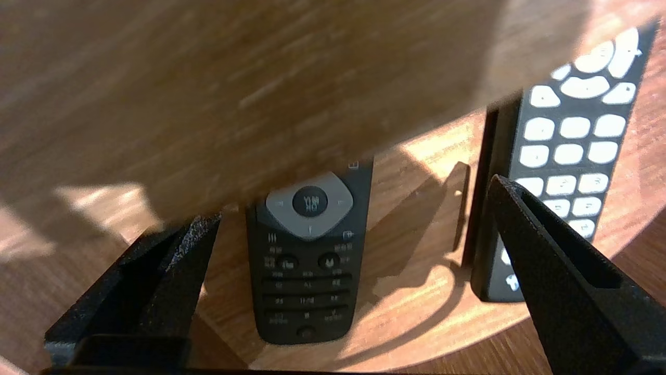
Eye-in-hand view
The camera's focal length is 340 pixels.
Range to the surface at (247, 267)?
Somewhere near 6.4 in.

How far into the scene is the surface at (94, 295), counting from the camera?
Roughly 2.7 in from the viewpoint.

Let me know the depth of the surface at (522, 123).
I'd say 4.9 in.

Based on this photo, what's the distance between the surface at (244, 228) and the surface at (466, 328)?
Best guess: 5.5 in.

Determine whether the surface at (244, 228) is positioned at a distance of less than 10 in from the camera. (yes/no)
Yes

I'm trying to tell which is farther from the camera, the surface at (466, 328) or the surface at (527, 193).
The surface at (466, 328) is the more distant one.

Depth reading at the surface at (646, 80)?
The surface at (646, 80) sits about 5.7 in away.

